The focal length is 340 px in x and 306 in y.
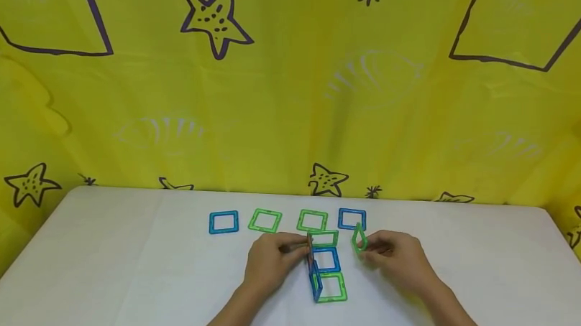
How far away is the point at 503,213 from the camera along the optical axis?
67.3 centimetres

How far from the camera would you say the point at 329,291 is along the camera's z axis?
1.783ft

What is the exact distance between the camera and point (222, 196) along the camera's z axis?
717mm

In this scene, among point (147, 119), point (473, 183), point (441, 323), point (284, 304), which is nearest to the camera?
point (441, 323)

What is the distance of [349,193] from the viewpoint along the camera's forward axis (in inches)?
27.63

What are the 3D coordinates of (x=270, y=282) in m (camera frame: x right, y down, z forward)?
(-0.030, 0.202, 0.507)

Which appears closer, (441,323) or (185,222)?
(441,323)

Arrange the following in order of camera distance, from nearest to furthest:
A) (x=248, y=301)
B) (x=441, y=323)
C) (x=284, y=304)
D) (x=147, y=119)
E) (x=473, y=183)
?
(x=441, y=323) < (x=248, y=301) < (x=284, y=304) < (x=147, y=119) < (x=473, y=183)

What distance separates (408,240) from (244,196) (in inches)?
13.91

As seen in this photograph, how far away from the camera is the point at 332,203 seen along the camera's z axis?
0.699m

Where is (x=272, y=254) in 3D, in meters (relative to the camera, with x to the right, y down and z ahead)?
(-0.029, 0.162, 0.530)

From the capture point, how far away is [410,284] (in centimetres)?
46.7

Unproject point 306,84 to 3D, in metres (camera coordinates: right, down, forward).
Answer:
(0.026, -0.132, 0.526)

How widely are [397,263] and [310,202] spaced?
25.2 cm

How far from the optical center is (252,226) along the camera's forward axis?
2.121 feet

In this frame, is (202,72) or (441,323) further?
(202,72)

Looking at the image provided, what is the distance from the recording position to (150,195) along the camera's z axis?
2.366ft

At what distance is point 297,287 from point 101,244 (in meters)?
0.364

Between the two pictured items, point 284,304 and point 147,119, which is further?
point 147,119

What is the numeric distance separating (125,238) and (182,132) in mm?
243

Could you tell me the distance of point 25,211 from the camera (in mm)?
654

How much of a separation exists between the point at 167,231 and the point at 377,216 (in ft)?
1.335

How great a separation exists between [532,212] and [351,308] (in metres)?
0.452
